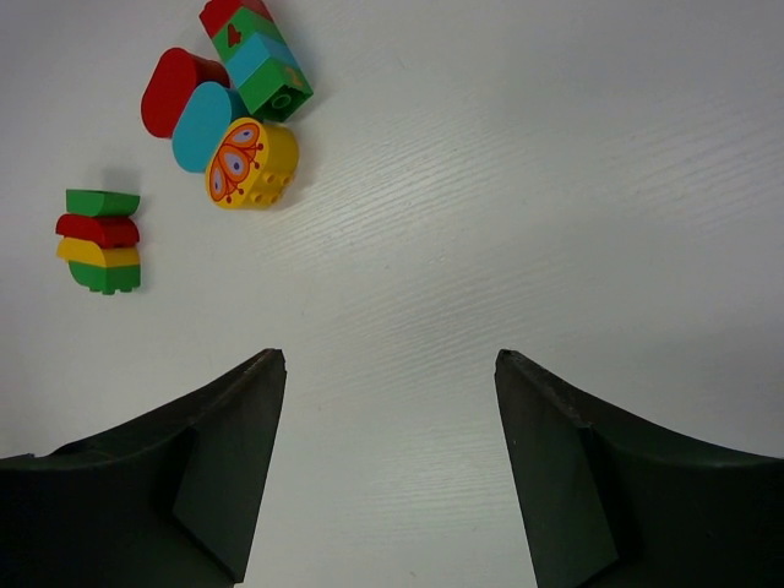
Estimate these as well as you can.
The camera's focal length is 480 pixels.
1. Please report the distance between the fingertips and the small teal brick at (260, 48).
(A) 43 inches (B) 9 inches (C) 20 inches (D) 4 inches
B
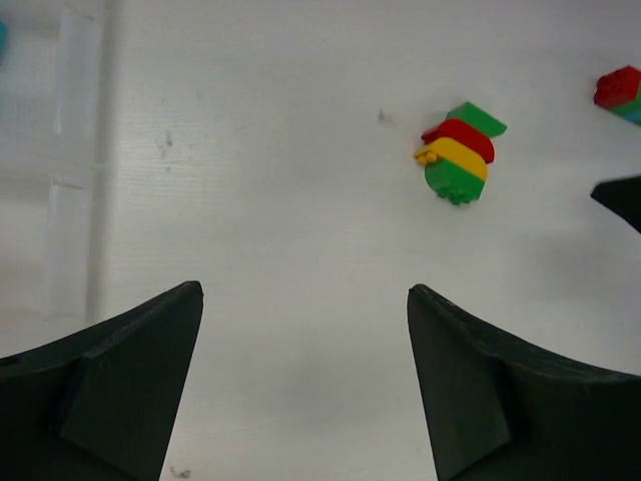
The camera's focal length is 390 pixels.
2. Please report the distance between the fingertips and the green brick at (468, 112).
(A) 11 inches (B) 20 inches
A
